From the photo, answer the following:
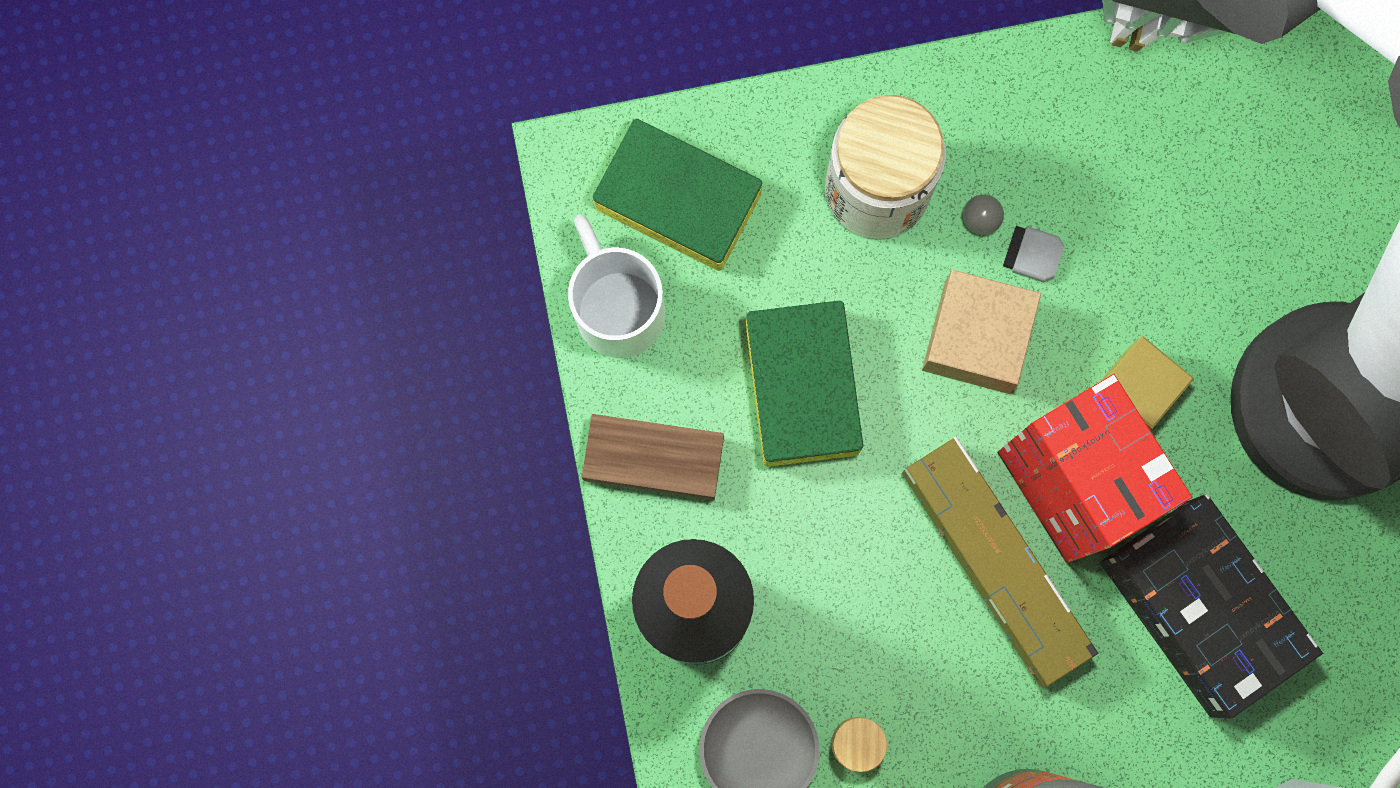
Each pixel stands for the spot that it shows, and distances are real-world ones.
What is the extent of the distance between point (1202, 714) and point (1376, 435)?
10.91 inches

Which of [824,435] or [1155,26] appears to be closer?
[1155,26]

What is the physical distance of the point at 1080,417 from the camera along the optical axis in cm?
124.9

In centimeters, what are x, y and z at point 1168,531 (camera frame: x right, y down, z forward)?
(32.2, 9.4, 133.9)

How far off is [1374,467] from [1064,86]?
15.07 inches

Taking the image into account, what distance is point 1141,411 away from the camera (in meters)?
1.37

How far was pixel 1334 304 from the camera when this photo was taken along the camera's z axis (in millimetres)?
1390

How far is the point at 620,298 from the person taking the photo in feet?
4.68

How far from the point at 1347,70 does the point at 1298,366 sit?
0.32 meters

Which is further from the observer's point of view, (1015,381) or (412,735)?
(412,735)

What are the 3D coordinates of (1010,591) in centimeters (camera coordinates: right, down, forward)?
(21.6, 13.8, 135.8)

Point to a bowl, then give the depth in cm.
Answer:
(759, 742), 137.8 cm

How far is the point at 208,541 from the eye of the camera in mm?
2252

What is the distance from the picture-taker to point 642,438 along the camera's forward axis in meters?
1.39

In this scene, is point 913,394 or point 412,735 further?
point 412,735

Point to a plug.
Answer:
(1034, 253)

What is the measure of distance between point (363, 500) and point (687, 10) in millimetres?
698

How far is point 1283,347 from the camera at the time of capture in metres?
1.38

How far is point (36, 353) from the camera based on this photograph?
228.7 centimetres
